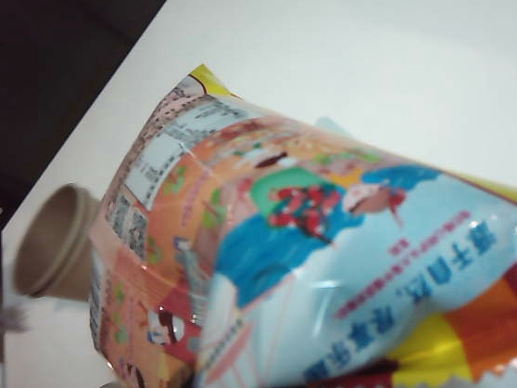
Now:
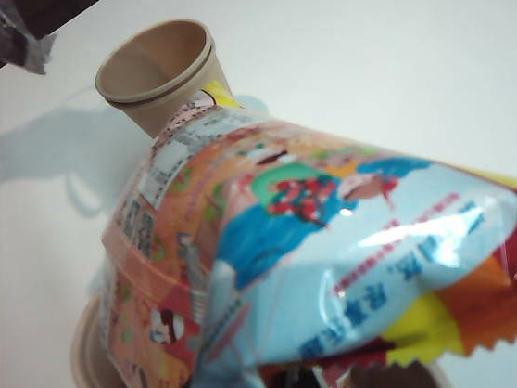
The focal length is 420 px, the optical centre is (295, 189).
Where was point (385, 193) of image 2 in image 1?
moved
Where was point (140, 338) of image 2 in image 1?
moved
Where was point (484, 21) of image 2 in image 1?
[402, 75]
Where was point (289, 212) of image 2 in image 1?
moved
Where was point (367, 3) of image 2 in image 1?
[296, 65]
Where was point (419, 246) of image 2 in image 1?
moved
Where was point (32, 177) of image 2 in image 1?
[51, 302]
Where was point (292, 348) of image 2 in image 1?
moved
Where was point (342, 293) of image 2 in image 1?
moved
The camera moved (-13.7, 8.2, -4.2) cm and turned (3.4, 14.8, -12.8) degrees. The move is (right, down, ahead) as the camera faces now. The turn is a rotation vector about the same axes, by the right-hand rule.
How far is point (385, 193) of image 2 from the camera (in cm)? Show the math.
Match in image 1: it moved, so can't triangulate
Depth ≈ 6.6 cm
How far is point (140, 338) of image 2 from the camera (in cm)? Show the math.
Match in image 1: it moved, so can't triangulate
Depth ≈ 11.1 cm
